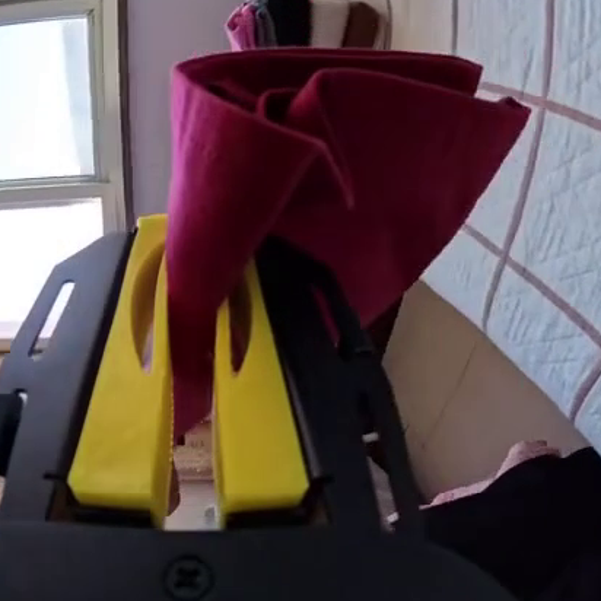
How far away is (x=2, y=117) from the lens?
1.133 m

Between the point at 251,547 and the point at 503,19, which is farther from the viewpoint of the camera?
the point at 503,19

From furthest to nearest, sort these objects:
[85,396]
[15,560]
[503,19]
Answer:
1. [503,19]
2. [85,396]
3. [15,560]

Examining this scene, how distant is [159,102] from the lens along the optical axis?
111.0 centimetres

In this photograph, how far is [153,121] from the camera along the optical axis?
1.137 metres

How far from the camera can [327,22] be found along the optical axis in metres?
0.645

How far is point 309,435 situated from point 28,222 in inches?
69.65

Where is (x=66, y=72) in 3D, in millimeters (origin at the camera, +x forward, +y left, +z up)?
(1126, 795, 821)

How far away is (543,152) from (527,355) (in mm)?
239

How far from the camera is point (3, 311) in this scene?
1587 millimetres

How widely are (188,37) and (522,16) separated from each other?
3.177ft

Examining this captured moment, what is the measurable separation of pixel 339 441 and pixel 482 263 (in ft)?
1.765

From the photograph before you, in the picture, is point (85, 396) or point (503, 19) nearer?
point (85, 396)

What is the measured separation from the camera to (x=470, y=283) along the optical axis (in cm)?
57.4

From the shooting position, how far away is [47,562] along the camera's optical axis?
4.1cm

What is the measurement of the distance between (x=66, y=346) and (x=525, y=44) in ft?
1.861

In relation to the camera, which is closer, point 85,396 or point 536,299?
point 85,396

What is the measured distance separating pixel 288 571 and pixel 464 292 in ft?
1.952

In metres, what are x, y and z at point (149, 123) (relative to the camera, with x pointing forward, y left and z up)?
(1.133, 0.456, 0.561)

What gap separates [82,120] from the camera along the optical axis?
4.103 feet

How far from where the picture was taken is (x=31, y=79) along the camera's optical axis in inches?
43.13

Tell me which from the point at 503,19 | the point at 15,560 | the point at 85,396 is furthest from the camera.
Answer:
the point at 503,19

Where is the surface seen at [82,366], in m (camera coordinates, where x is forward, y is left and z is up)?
(0.070, 0.042, -0.014)
